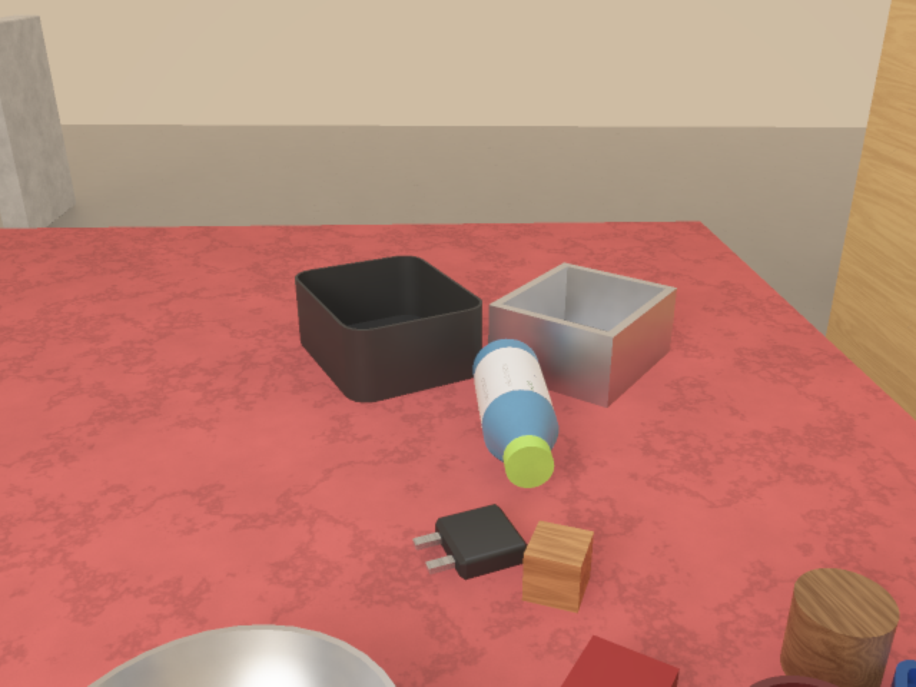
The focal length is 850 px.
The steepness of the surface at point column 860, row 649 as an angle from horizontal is 90°.
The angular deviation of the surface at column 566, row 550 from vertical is 90°.
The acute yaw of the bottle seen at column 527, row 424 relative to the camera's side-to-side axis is 87°.
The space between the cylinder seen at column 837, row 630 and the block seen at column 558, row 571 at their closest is 10 cm.
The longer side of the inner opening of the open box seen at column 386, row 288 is 14 cm.
